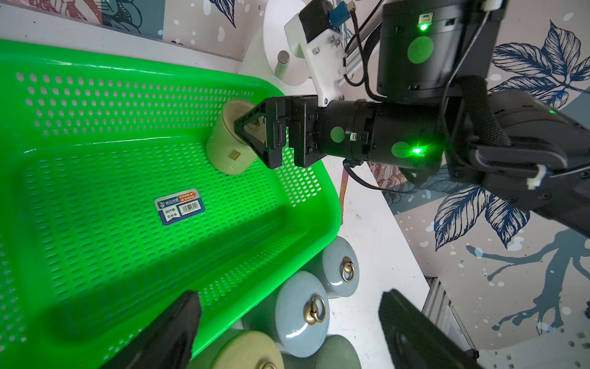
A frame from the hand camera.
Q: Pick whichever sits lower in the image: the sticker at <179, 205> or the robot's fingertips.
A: In the image, the robot's fingertips appear lower than the sticker at <179, 205>.
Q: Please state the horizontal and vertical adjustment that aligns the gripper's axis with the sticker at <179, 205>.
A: The alignment correction needed for the sticker at <179, 205> in the gripper's own frame is 0.151 m to the left and 0.066 m down.
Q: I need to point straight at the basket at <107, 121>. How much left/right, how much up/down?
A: The move is 0.209 m to the left and 0.038 m up.
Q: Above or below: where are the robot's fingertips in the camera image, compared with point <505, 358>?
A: In the camera image, the robot's fingertips are above point <505, 358>.
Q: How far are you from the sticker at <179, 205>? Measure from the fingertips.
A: That's about 0.238 m.
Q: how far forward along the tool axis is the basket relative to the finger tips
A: Roughly 0.177 m ahead of the tips.
